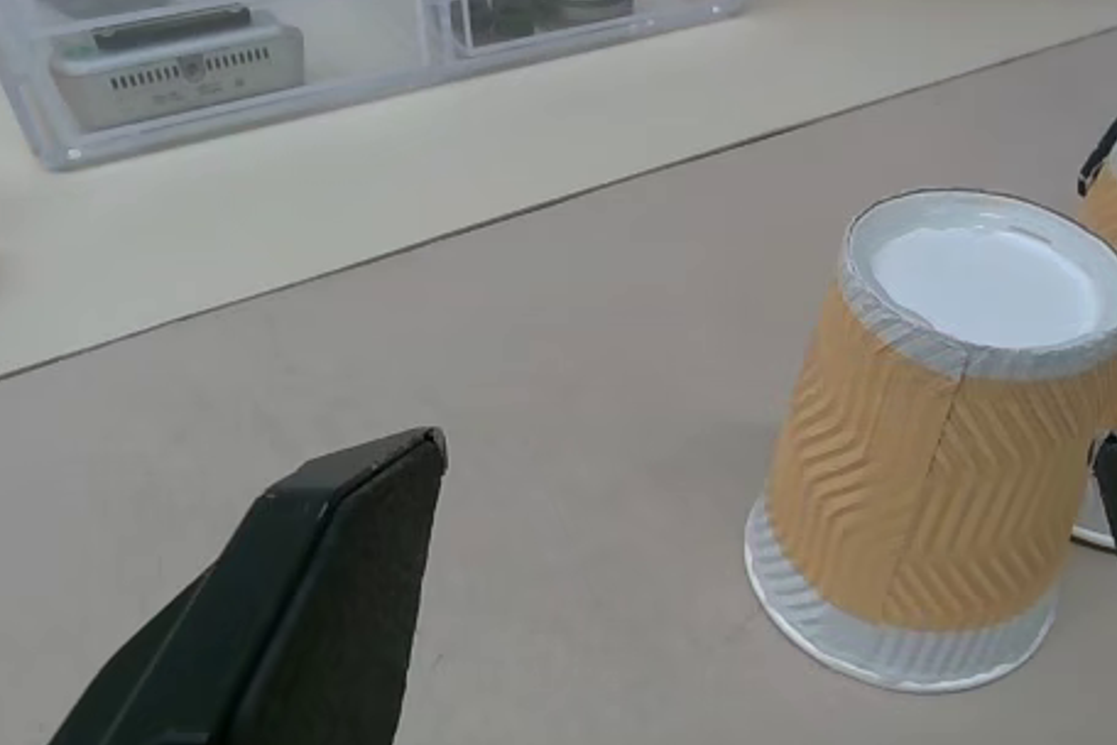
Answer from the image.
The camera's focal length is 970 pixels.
Please work out how wide the cup seen at (912, 520) is. A rough figure will do. Answer in a sentence. The real-world width of the cup seen at (912, 520) is close to 57 mm.
Okay, and how long is the cup seen at (912, 520)? A rough figure will do. Answer in a sentence. At its longest, the cup seen at (912, 520) measures roughly 103 mm.
